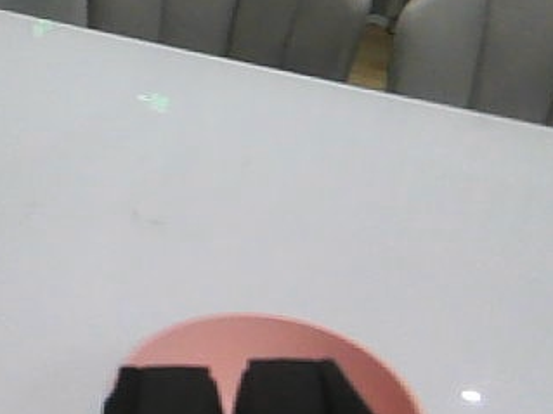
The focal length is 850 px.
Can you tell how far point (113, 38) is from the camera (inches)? approx. 38.8 in
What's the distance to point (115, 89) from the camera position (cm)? approx. 84.0 cm
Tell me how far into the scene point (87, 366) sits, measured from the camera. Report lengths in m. approx. 0.457 m
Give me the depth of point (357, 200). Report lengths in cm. approx. 68.7 cm
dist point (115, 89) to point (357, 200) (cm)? approx. 29.4 cm
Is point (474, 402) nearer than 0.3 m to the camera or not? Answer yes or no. no
